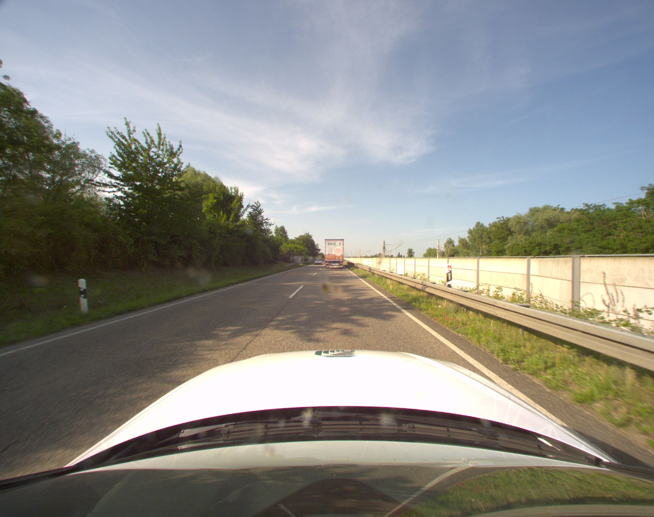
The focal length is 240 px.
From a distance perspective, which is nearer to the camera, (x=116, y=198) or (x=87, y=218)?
(x=87, y=218)

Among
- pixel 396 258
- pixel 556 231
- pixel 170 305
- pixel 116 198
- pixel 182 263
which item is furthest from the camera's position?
pixel 556 231

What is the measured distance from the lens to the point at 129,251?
42.0 ft

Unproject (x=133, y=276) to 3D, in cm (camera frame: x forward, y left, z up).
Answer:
(1242, 1005, -95)

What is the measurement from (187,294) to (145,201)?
26.3 ft

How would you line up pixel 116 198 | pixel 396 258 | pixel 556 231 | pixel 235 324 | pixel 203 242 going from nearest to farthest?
pixel 235 324 < pixel 116 198 < pixel 203 242 < pixel 396 258 < pixel 556 231

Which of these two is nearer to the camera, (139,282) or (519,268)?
(139,282)

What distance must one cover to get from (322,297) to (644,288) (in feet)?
35.1

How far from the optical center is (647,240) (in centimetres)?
3327

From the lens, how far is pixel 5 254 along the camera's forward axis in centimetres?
794

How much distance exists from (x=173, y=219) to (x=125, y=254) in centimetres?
315

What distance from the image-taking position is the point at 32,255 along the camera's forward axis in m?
8.41

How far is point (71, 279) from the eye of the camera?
9.67 metres

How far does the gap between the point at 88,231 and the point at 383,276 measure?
1577 centimetres

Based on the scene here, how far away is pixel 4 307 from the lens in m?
6.60

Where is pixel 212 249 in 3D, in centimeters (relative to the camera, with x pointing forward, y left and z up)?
(2053, 998, 61)

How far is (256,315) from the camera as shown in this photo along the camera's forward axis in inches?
257

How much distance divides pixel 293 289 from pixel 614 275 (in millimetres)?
12465

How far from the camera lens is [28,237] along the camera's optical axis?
349 inches

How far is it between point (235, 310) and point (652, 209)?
6003cm

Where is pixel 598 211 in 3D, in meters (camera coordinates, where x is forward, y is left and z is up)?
(46.55, -50.74, 8.48)

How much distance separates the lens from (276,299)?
917 cm
